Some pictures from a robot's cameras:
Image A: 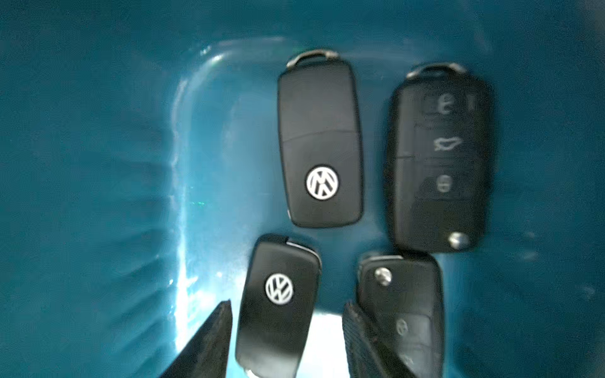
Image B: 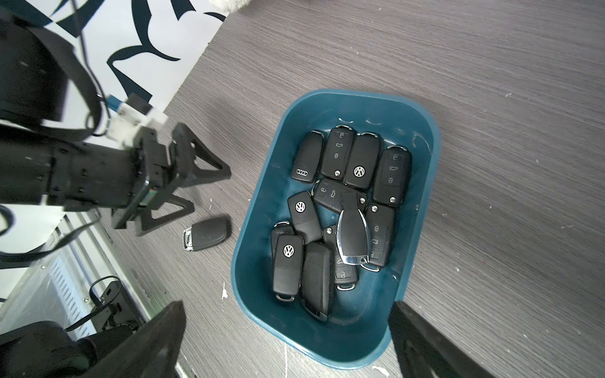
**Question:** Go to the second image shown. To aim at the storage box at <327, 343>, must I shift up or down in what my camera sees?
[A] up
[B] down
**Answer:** B

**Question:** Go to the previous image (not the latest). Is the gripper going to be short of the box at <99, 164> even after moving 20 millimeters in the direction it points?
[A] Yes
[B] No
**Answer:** B

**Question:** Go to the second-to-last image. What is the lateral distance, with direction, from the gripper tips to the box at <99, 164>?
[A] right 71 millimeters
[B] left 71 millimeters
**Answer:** B

